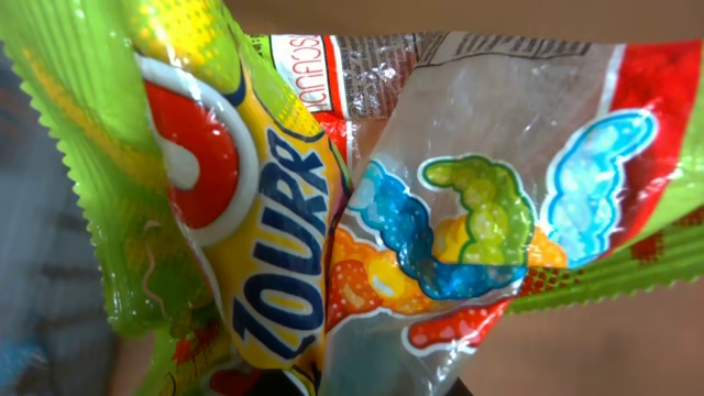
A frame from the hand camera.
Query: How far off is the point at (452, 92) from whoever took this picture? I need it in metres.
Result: Estimated at 0.099 metres.
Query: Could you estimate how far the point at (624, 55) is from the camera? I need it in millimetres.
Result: Somewhere near 90 millimetres.
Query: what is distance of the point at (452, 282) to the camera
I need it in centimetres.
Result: It's about 8.4 centimetres away.
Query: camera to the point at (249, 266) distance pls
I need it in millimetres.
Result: Depth: 69 millimetres.
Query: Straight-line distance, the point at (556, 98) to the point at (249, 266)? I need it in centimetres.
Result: My estimate is 8.5 centimetres.
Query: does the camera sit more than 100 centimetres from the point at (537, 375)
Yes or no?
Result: No.
